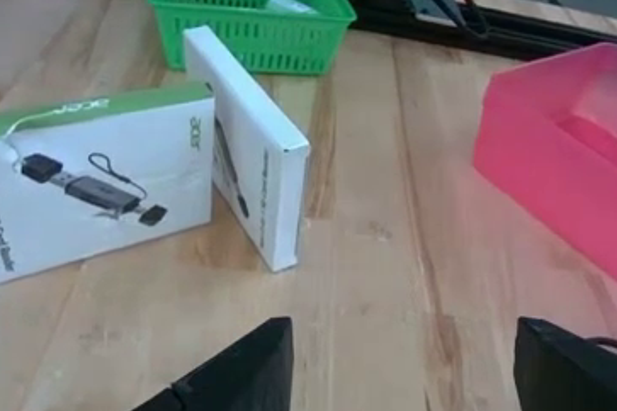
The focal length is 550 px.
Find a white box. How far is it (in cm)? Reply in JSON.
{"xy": [260, 145], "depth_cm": 25.9}
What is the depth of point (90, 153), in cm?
24.2
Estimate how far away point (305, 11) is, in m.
0.44
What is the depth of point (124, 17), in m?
0.47
